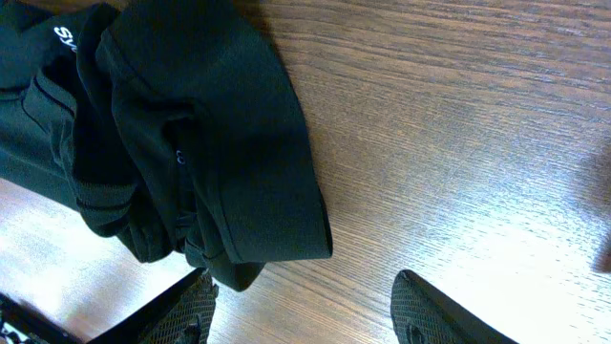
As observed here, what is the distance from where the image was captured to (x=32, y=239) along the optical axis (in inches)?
16.51

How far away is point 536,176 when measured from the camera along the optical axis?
15.3cm

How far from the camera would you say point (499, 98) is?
0.147 m

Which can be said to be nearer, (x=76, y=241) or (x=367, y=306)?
(x=367, y=306)

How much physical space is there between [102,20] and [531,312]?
1.066ft

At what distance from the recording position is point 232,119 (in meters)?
0.195

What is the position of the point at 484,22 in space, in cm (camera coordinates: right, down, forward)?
(8.2, -6.7, 13.9)

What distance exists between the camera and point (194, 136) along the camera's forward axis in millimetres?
201

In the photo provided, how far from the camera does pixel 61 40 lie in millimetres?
226

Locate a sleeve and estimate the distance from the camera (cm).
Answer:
[211, 143], 20.1 cm

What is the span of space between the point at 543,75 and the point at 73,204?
1.318ft

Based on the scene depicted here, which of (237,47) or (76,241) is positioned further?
(76,241)

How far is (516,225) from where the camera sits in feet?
0.542

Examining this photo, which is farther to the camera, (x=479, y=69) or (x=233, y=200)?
(x=233, y=200)

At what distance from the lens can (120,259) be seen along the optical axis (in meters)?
0.345

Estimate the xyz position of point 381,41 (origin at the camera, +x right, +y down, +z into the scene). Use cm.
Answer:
(4.1, -6.7, 15.9)

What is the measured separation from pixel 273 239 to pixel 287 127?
71 mm

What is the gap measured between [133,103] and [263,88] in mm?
88
